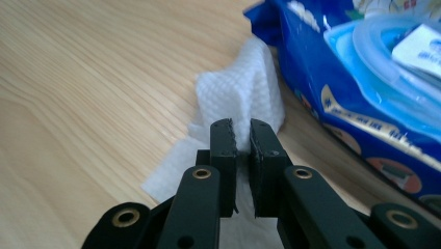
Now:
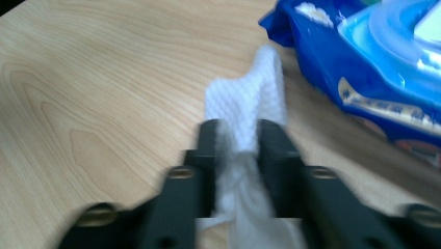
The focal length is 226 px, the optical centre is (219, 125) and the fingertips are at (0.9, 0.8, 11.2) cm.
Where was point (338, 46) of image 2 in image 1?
[324, 52]
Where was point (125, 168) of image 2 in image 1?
[61, 153]
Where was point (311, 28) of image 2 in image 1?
[300, 28]
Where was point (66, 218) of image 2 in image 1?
out of view
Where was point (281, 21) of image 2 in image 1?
[268, 15]
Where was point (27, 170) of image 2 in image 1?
out of view
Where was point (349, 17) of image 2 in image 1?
[334, 26]
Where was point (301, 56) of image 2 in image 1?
[286, 56]
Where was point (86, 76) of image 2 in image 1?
[27, 35]
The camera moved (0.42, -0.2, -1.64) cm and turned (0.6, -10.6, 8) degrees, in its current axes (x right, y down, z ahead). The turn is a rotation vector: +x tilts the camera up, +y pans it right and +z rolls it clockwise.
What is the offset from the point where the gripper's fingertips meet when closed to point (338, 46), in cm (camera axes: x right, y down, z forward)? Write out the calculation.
Match in image 1: (324, 52)
Lens distortion: small
With the camera's turn undone = (324, 52) rotated by (-0.6, 10.6, -8) degrees = (367, 28)
Disparity in x = 367 - 338 = 29 px
Pixels from centre = 367 - 219 = 148 px
Depth = (focal length * move right - pixels from centre * move ahead) / disparity = (226 * 0.42 - 148 * (-1.64)) / 29 = (94.92 - (-242.72)) / 29 = 337.64 / 29 = 11.6 cm
Right of the camera = (x - centre x) * depth / focal length = (338 - 219) * 11.6 / 226 = 6.1 cm
Down from the camera = (y - centre y) * depth / focal length = (46 - 125) * 11.6 / 226 = -4.1 cm
Offset = (right, down, depth) - fingertips = (6.1, -4.1, 11.6) - (0.9, 0.8, 11.2) = (5.2, -4.9, 0.4) cm
Between the fingers? no
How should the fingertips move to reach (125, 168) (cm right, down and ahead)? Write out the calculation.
Match in image 1: (61, 153)
Lens distortion: small
With the camera's turn undone = (61, 153) rotated by (-0.6, 10.6, -8) degrees = (121, 169)
Disparity in x = 121 - 125 = -4 px, too small to triangulate
Depth ~ 14.8 cm
Right of the camera = (x - centre x) * depth / focal length = (125 - 219) * 14.8 / 226 = -6.2 cm
Down from the camera = (y - centre y) * depth / focal length = (168 - 125) * 14.8 / 226 = 2.8 cm
Offset = (right, down, depth) - fingertips = (-6.2, 2.8, 14.8) - (0.9, 0.8, 11.2) = (-7.1, 2.0, 3.6) cm
Between the fingers? no
